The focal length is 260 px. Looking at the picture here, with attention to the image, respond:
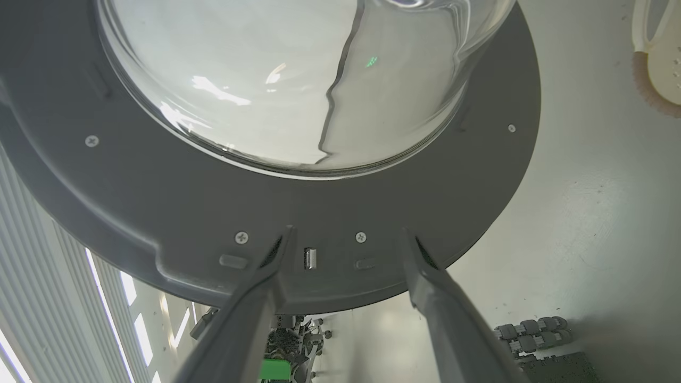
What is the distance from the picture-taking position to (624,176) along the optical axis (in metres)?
0.412

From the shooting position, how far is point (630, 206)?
0.404 meters

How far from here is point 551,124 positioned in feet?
1.838

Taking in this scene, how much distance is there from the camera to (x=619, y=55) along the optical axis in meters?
0.398

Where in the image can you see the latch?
(308,258)
